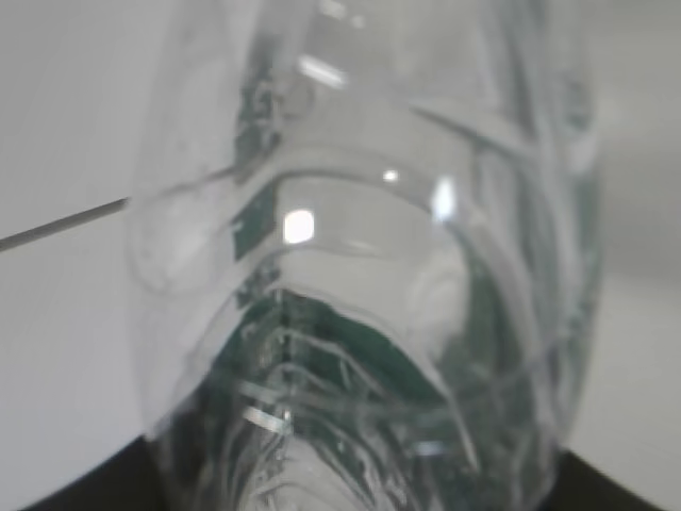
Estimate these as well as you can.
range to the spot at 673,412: 9.2 inches
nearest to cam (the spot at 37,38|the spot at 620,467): The spot at 620,467
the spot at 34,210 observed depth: 13.7 inches
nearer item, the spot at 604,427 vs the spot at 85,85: The spot at 604,427
